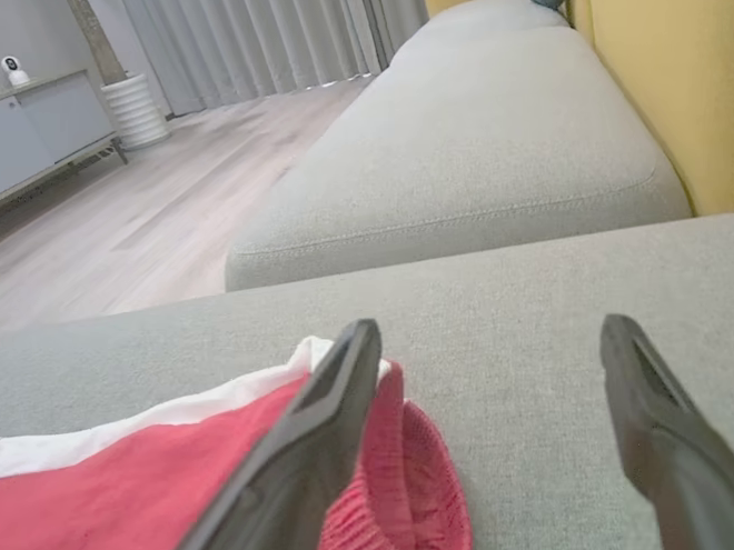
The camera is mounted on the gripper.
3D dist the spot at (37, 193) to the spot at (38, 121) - 0.51 m
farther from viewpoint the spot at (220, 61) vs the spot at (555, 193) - the spot at (220, 61)
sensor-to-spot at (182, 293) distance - 1.49 m
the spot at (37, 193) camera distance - 3.13 m
